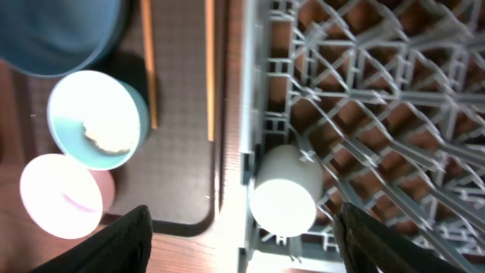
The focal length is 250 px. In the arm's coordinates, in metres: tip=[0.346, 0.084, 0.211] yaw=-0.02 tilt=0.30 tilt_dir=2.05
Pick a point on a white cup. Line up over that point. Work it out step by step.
White cup: at (285, 196)
Spot straight below the gripper: (266, 135)
Error right in the image ≈ 0.023 m
Error up in the image ≈ -0.041 m
Image right, in the arm's axes = (cos(yaw), sin(yaw)) = (cos(-0.02), sin(-0.02)) = (1.000, -0.020)
Image up, in the arm's axes = (-sin(yaw), cos(yaw)) = (0.020, 1.000)
Move = error right * image right + error up * image up = 0.023 * (1.000, -0.020) + (-0.041) * (0.020, 1.000) = (0.022, -0.041) m
New position = tip + move = (0.346, 0.084) + (0.022, -0.041) = (0.368, 0.043) m
Length of the move = sqrt(0.022^2 + (-0.041)^2) = 0.047 m
Lined up before the move (within 0.02 m)? 0.047 >= 0.02, so no
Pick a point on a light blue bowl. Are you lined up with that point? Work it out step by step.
Light blue bowl: at (89, 93)
Spot straight below the gripper: (266, 135)
Error right in the image ≈ -0.222 m
Error up in the image ≈ 0.050 m
Image right, in the arm's axes = (cos(yaw), sin(yaw)) = (cos(-0.02), sin(-0.02)) = (1.000, -0.020)
Image up, in the arm's axes = (-sin(yaw), cos(yaw)) = (0.020, 1.000)
Move = error right * image right + error up * image up = -0.222 * (1.000, -0.020) + 0.050 * (0.020, 1.000) = (-0.221, 0.054) m
New position = tip + move = (0.346, 0.084) + (-0.221, 0.054) = (0.125, 0.138) m
Length of the move = sqrt((-0.221)^2 + 0.054^2) = 0.228 m
Lined up (within 0.02 m)? 0.228 >= 0.02, so no
